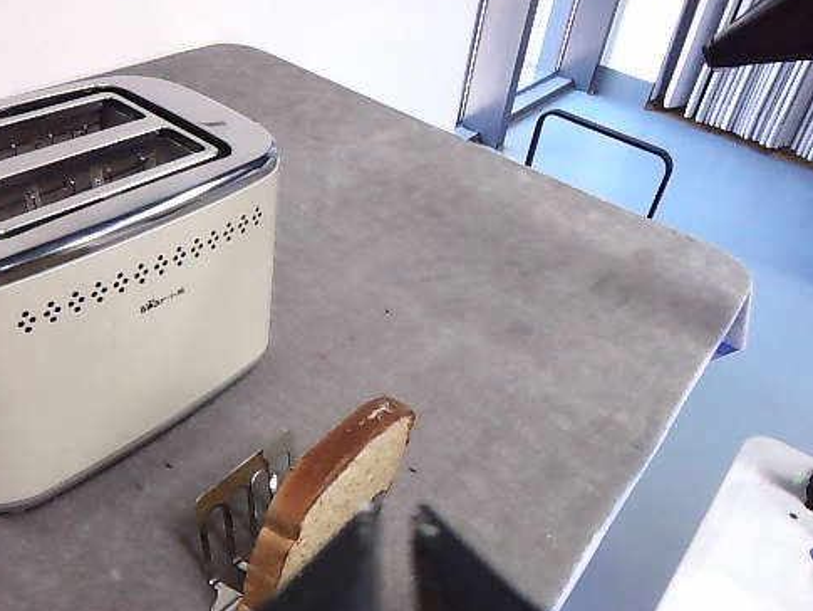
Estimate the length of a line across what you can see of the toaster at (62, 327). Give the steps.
Physical size ≈ 25.6 cm
Edges: (62, 84), (62, 490)
Apparent size = 490 − 84 = 406 px
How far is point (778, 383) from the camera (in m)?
2.13
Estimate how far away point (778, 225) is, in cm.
288.1
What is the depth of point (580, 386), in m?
0.64
